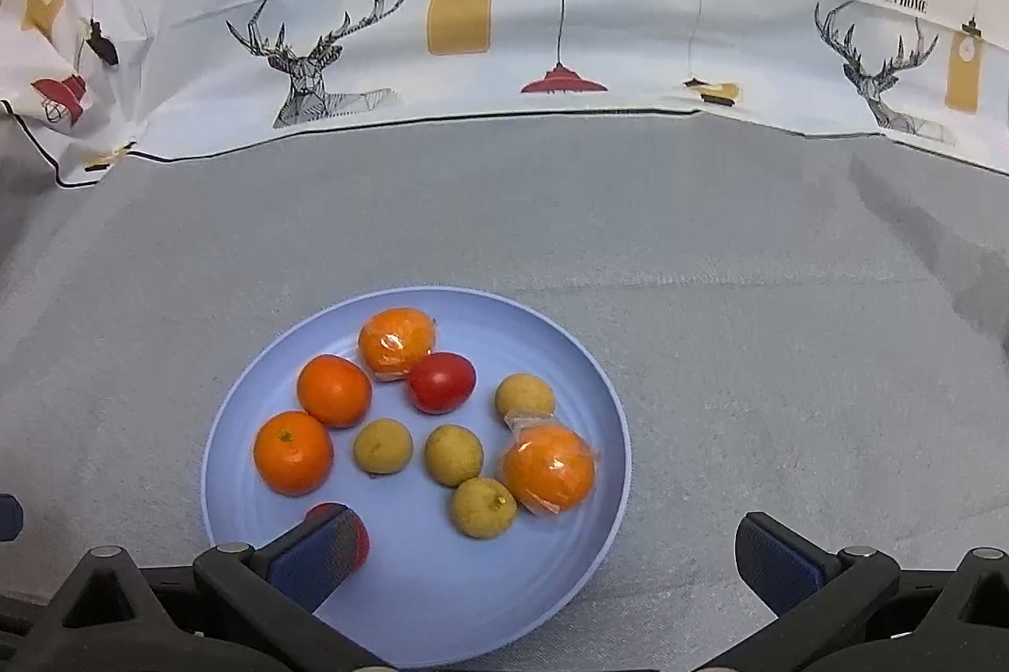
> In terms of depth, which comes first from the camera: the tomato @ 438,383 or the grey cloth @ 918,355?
Looks like the tomato.
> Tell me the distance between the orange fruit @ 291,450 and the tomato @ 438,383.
Close to 7.7 cm.
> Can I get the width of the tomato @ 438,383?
Roughly 3.4 cm.
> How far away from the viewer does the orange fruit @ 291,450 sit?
Roughly 24.3 cm.
